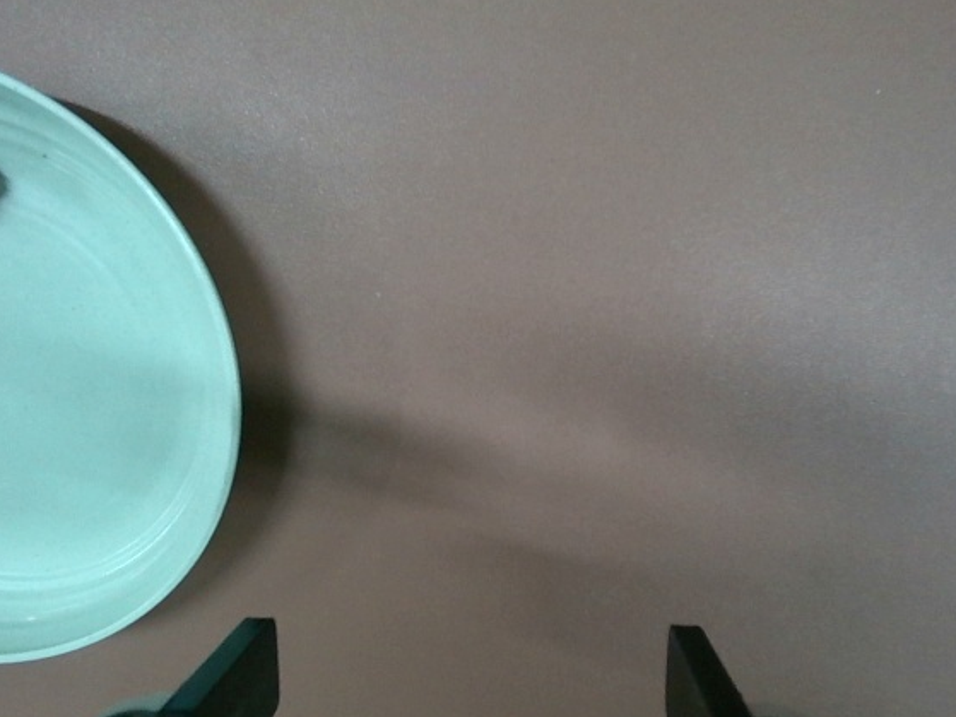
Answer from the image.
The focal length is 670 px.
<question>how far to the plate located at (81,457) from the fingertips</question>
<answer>16.8 cm from the fingertips.</answer>
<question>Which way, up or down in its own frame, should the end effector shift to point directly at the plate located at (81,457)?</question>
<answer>It's up.</answer>
